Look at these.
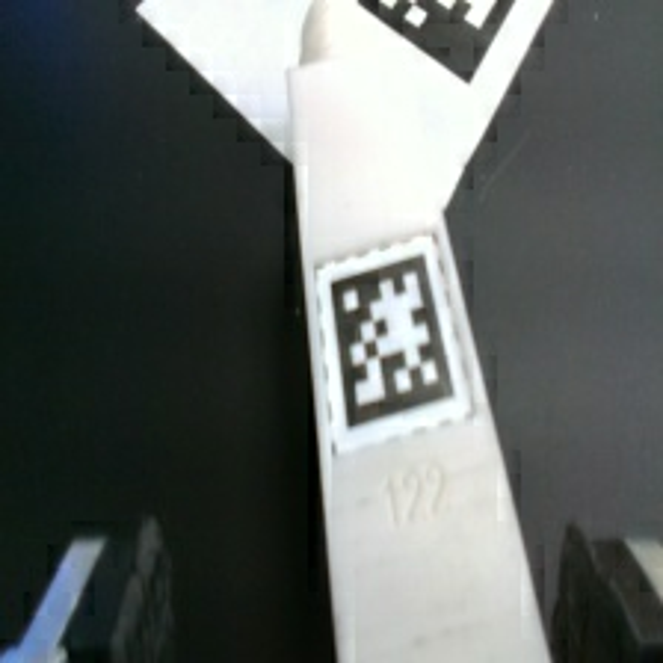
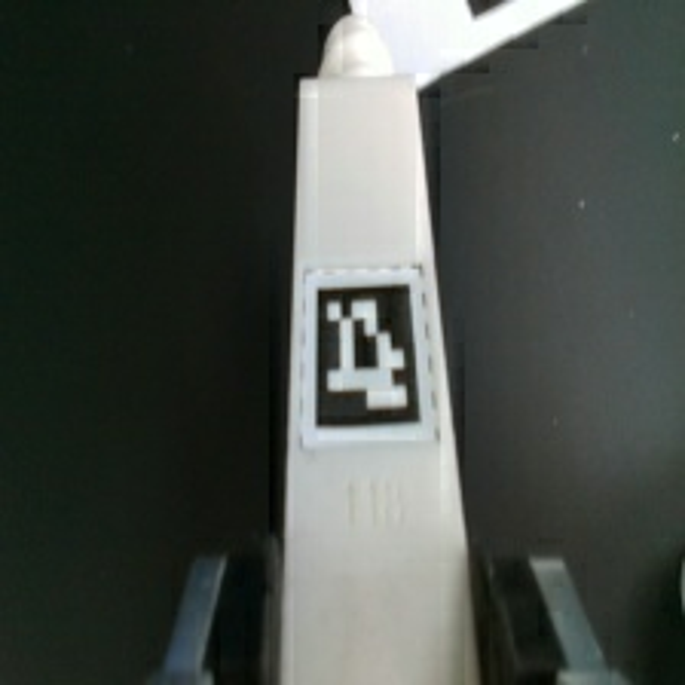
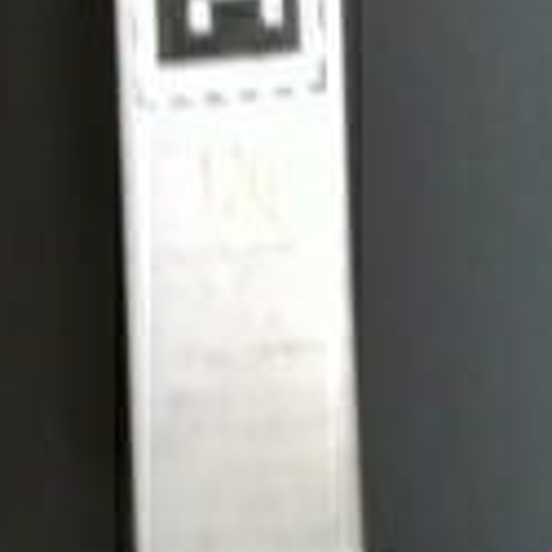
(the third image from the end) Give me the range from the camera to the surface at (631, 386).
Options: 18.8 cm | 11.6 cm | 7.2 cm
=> 11.6 cm
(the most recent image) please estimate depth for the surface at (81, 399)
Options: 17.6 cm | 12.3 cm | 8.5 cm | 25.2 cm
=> 12.3 cm
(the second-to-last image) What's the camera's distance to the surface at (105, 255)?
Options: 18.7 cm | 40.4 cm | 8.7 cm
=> 18.7 cm
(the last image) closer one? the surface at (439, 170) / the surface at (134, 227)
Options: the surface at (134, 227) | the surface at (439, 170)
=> the surface at (134, 227)
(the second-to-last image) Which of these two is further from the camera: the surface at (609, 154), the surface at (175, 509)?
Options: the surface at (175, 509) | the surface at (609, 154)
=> the surface at (609, 154)
